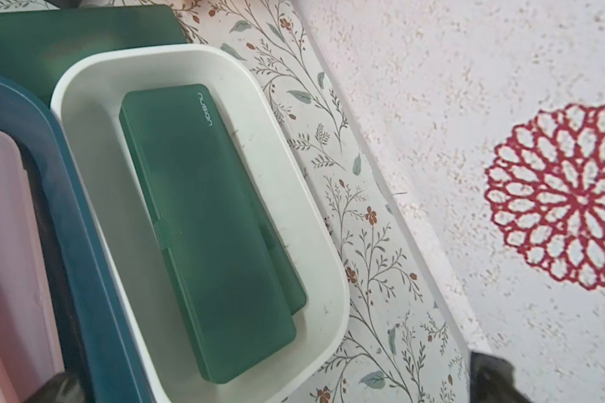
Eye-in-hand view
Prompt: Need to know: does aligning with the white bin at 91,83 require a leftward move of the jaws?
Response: Yep

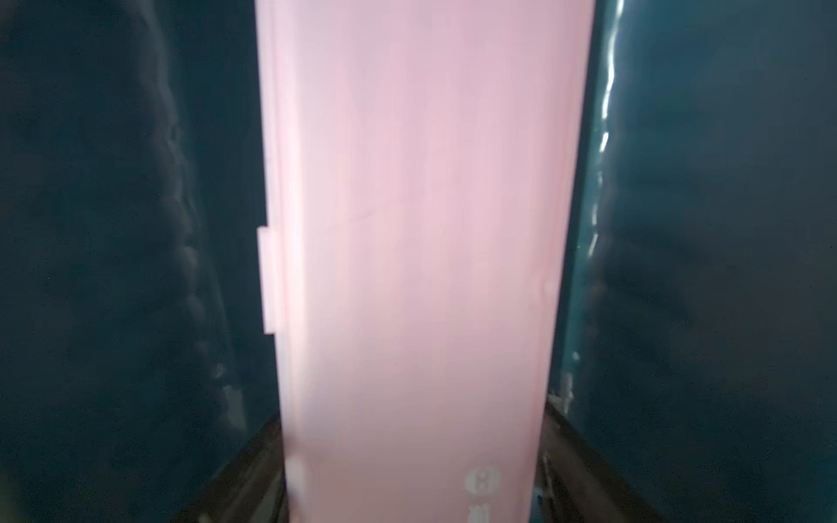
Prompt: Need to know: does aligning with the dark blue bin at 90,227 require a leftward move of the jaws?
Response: Yep

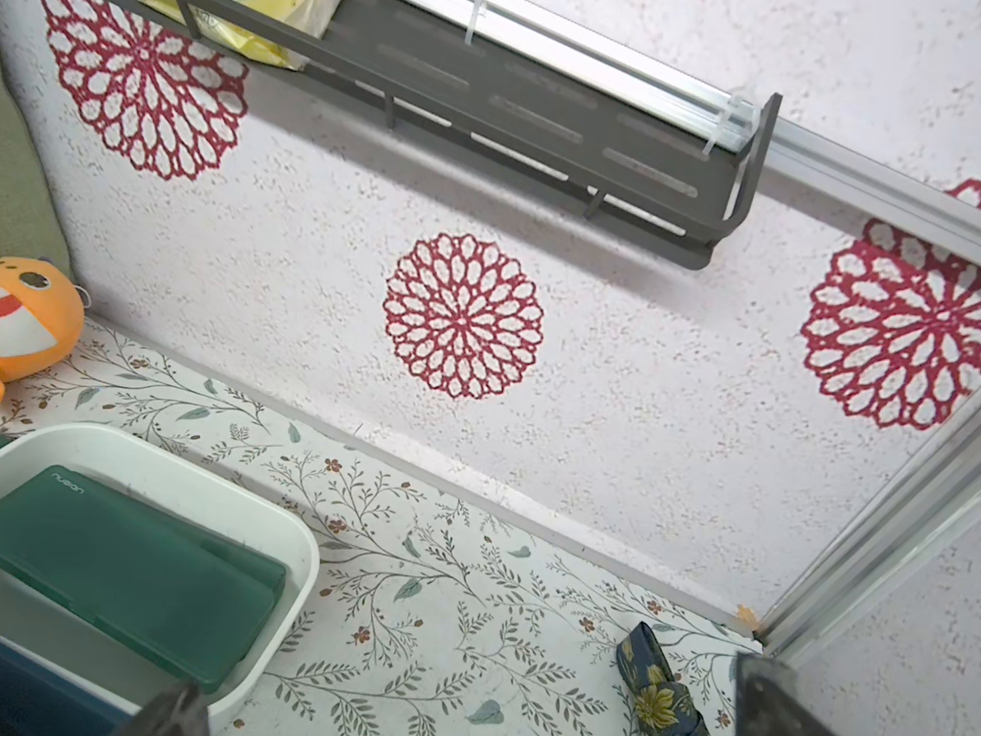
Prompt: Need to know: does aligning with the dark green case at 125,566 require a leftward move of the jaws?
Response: Yep

